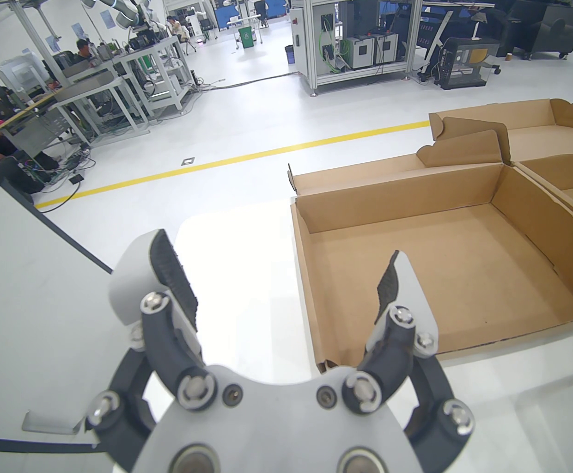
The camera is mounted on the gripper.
the point at (148, 113) depth beyond the point at (278, 224) (metres)	2.78
the point at (89, 220) or the point at (252, 222) farther away	point at (89, 220)
range to the point at (206, 106) (metres)	3.17
the point at (493, 218) depth estimate (metres)	0.33
the point at (314, 55) observed depth (metres)	2.42
the point at (148, 113) distance from the point at (278, 224) (metres)	3.91
distance the point at (89, 220) to the point at (493, 218) (metres)	2.50
